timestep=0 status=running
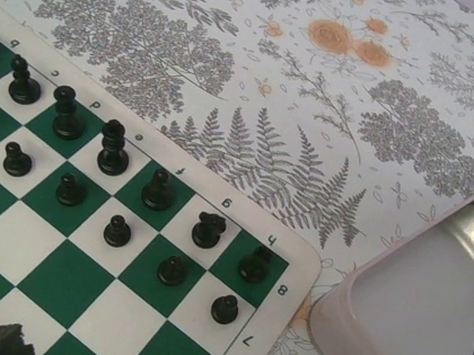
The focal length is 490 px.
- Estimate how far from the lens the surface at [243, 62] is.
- 382 millimeters.
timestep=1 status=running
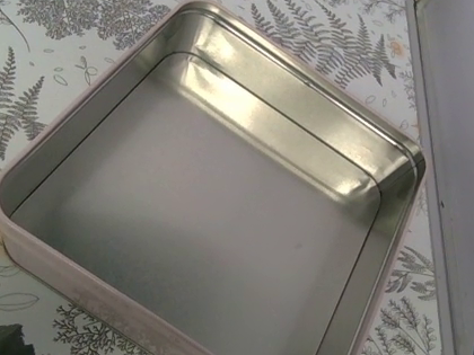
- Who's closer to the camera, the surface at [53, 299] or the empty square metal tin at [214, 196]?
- The surface at [53, 299].
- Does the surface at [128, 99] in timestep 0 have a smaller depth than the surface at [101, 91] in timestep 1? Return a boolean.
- False
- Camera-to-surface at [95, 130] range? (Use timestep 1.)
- 298 millimeters.
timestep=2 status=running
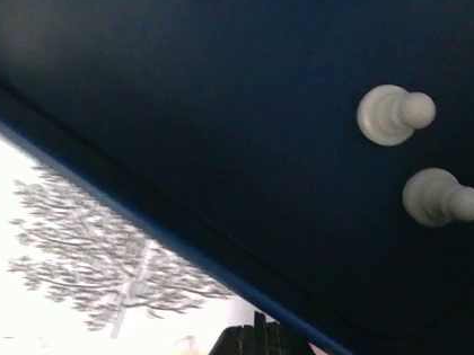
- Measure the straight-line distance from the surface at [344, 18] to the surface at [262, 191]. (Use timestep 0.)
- 206 millimeters.
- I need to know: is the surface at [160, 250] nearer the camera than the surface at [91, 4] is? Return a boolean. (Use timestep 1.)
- True
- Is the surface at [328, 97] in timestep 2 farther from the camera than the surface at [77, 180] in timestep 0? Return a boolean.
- False
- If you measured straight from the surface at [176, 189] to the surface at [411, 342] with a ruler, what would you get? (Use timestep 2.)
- 80 millimeters.
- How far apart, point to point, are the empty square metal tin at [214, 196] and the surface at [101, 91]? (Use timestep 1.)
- 93 millimeters.
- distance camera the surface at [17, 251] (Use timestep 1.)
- 233 millimeters.
